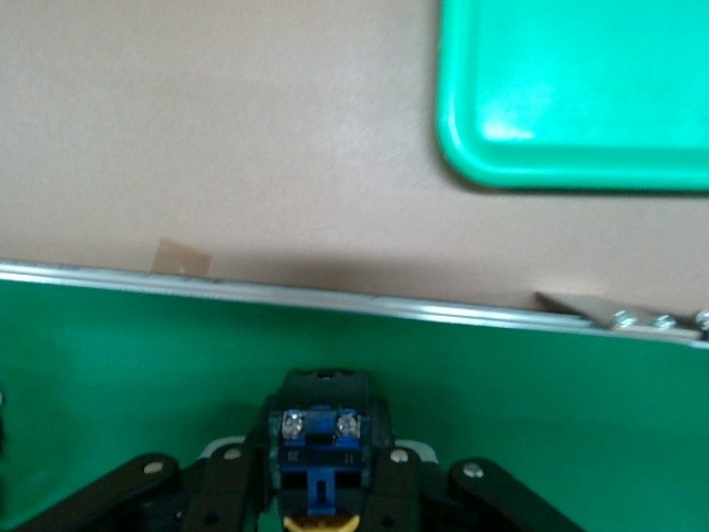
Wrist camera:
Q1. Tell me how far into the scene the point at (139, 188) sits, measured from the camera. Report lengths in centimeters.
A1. 22.6 centimeters.

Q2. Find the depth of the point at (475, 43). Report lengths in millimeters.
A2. 205 millimeters.

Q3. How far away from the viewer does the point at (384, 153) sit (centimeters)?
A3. 21.8 centimeters.

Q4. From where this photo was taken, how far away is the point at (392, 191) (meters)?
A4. 0.220 meters.

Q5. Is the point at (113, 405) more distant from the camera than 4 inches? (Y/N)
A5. Y.

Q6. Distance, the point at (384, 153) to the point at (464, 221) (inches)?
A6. 2.1 inches.

